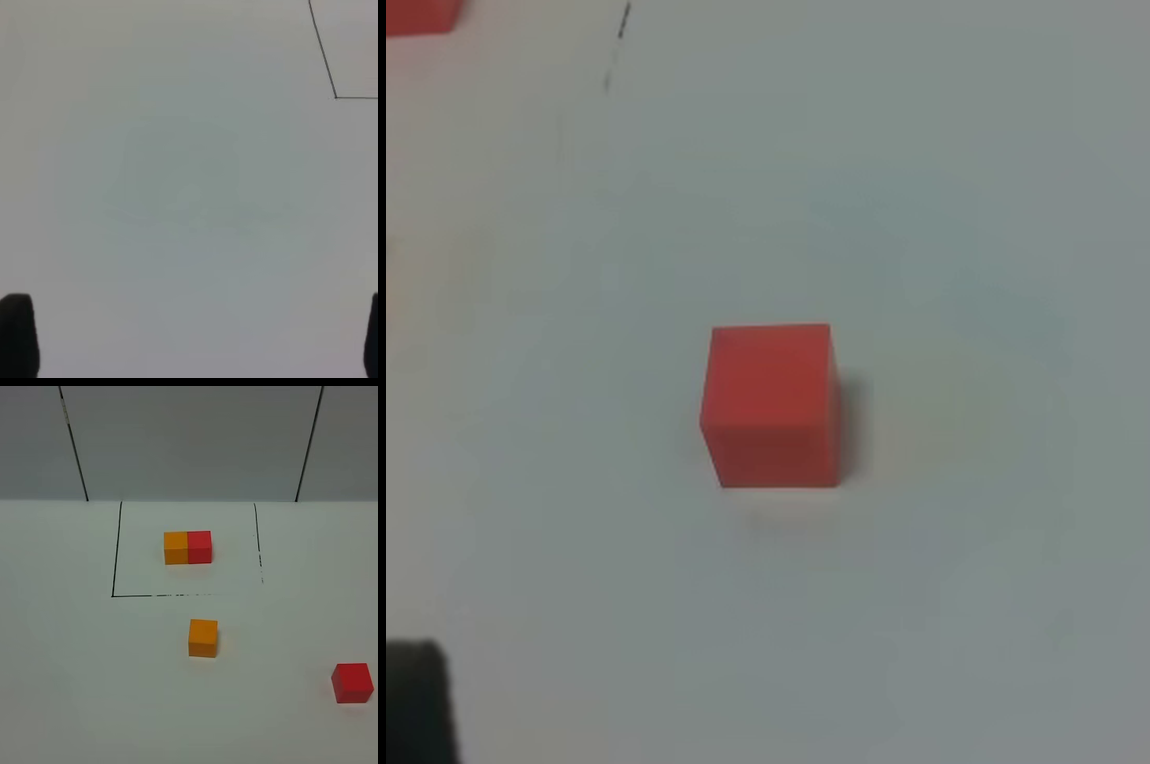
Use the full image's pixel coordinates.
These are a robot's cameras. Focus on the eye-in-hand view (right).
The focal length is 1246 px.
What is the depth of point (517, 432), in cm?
45.1
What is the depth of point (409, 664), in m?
0.109
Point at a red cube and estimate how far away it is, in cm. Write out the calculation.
Location: (773, 405)
Edge pixels: (770, 326), (770, 486)
Size in the image = 486 - 326 = 160 px
Real size ~ 5.4 cm
Depth = focal length * real size / size in the image = 1246 * 5.4 / 160 = 42.1 cm
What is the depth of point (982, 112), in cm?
53.0
